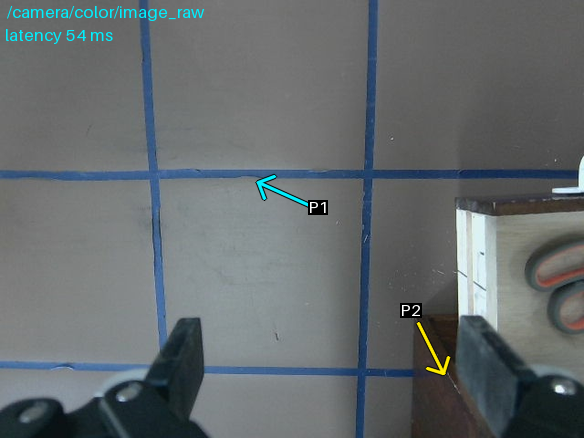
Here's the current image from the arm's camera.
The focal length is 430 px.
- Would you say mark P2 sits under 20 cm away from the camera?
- No.
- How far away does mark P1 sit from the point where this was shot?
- 47.2 cm.
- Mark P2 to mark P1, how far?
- 26.7 cm.
